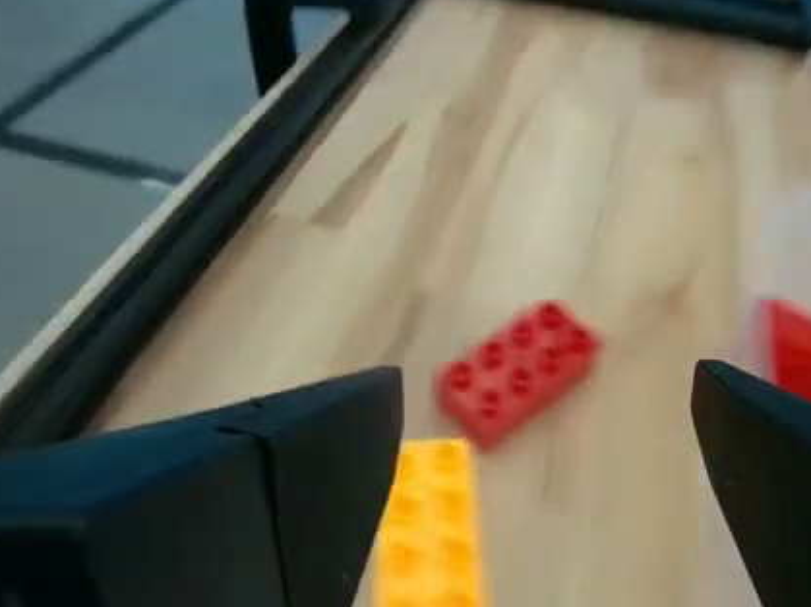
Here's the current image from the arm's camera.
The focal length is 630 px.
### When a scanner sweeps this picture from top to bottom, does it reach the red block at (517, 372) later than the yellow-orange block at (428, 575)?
No

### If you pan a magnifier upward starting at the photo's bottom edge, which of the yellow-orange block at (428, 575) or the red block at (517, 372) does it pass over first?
The yellow-orange block

